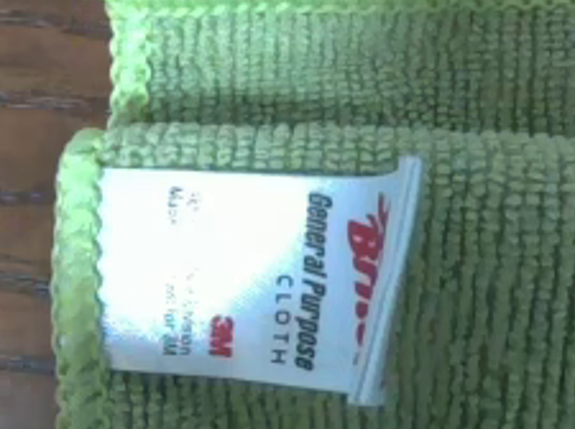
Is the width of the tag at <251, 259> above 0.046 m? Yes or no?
No.
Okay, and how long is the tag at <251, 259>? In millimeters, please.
Roughly 31 mm.
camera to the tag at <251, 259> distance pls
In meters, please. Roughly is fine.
Roughly 0.08 m.
